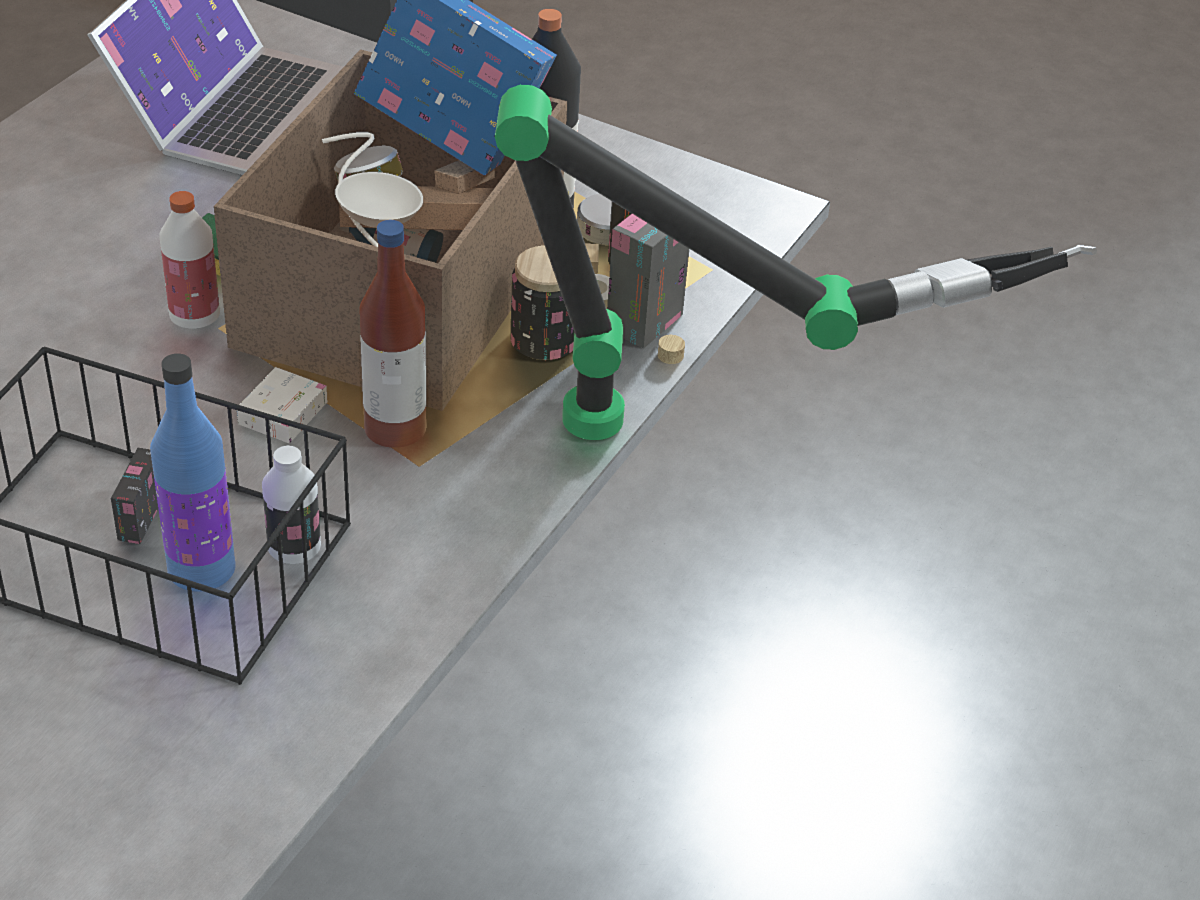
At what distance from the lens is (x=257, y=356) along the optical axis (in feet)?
8.102

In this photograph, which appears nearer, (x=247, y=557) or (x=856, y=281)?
(x=247, y=557)

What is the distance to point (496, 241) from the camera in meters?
2.426

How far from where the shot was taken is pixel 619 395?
2397 mm

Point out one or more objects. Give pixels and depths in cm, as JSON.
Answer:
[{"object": "cylinder", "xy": [671, 349], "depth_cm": 249.0}, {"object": "bottle", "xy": [393, 347], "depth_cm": 225.0}]

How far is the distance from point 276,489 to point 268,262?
0.352 metres

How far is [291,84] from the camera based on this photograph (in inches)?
114.98

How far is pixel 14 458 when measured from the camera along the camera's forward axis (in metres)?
2.308

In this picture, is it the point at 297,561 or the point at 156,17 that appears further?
the point at 156,17

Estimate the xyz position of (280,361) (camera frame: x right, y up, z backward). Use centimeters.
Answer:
(-40.5, 11.2, -246.0)

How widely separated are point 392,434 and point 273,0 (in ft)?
8.446

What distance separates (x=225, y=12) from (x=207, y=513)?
112.4 cm

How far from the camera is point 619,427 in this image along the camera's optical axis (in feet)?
7.843

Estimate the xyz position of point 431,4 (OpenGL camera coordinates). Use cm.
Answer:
(-21.2, 56.1, -244.2)

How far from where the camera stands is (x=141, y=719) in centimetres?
202.7

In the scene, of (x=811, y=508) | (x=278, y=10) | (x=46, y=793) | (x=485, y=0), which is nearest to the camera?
(x=46, y=793)

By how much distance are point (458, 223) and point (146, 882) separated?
3.179 ft

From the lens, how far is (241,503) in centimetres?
227.2
